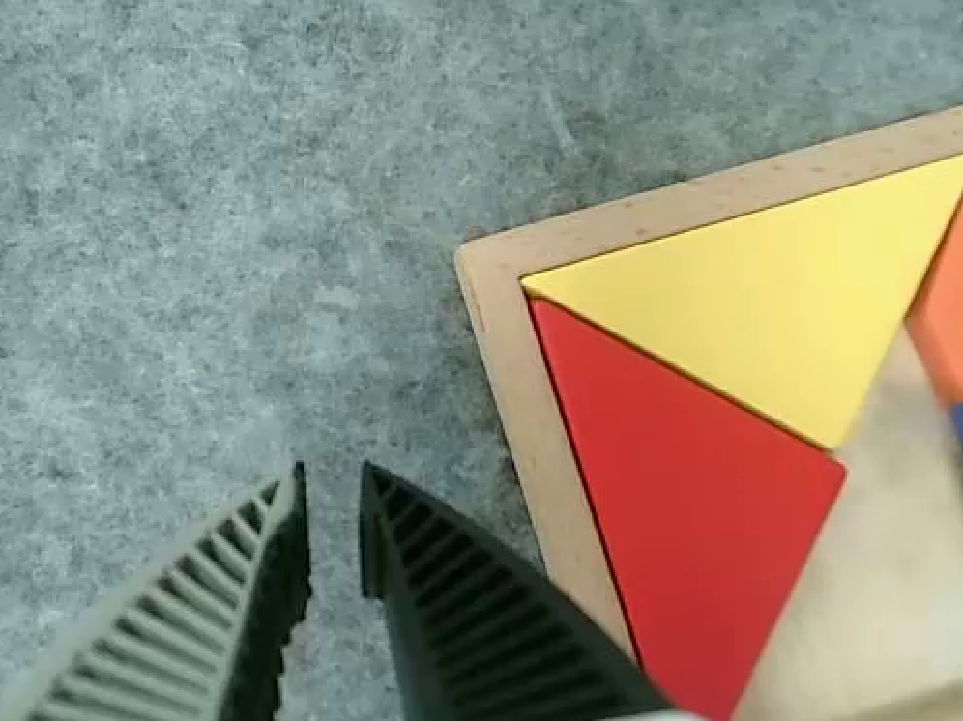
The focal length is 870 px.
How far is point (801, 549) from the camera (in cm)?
16.4
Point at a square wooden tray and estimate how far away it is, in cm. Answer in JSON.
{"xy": [882, 696], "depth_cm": 16.7}
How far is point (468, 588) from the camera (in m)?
0.103
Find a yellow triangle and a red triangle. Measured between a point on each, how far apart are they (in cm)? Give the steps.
Yellow triangle: at (780, 302), depth: about 17.3 cm
Red triangle: at (710, 499), depth: about 16.6 cm
Offset in the image plane: about 4.1 cm
Depth offset = 17.3 - 16.6 = 0.7 cm
Straight-line distance = sqrt(offset in the image plane^2 + depth offset^2) = sqrt(4.1^2 + 0.7^2) = 4.2 cm
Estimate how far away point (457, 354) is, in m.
0.175
